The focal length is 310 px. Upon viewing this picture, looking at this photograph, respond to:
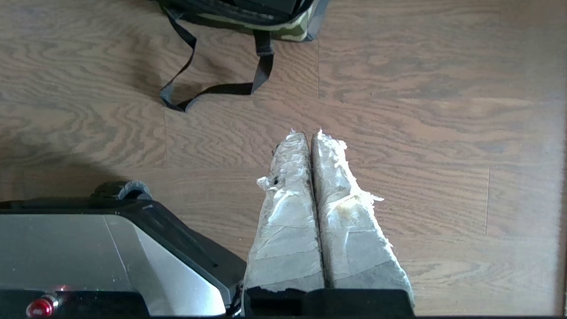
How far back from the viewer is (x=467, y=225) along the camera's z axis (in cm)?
57.9

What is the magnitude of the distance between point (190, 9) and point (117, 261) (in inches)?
13.94

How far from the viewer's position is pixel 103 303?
1.208ft

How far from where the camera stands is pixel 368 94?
0.567 metres

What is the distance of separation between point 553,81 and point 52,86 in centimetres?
94.4

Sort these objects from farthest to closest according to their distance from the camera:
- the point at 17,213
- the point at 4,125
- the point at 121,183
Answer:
the point at 4,125, the point at 121,183, the point at 17,213

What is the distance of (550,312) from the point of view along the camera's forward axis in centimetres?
59.6

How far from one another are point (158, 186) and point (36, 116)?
0.944 ft

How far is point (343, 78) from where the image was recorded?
56.9cm

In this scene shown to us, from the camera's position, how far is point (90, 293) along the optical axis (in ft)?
1.227

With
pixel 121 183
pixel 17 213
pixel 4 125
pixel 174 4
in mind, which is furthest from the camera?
pixel 4 125

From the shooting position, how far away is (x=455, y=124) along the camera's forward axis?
0.561 m

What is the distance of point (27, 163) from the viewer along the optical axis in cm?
62.6

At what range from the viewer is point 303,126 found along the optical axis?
22.89 inches

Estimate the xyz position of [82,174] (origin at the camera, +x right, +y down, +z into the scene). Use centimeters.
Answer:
(-40.7, 3.0, 62.0)

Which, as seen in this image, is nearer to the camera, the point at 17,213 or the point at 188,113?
the point at 17,213

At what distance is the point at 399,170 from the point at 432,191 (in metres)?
0.073

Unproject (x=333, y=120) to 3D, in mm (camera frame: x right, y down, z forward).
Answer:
(95, -73, 576)

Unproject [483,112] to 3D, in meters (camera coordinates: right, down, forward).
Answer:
(0.364, -0.086, 0.556)

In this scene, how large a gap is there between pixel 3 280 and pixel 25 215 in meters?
0.095

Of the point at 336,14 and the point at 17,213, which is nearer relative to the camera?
the point at 17,213

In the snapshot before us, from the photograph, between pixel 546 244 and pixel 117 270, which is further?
pixel 546 244

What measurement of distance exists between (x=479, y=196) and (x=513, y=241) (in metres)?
0.113
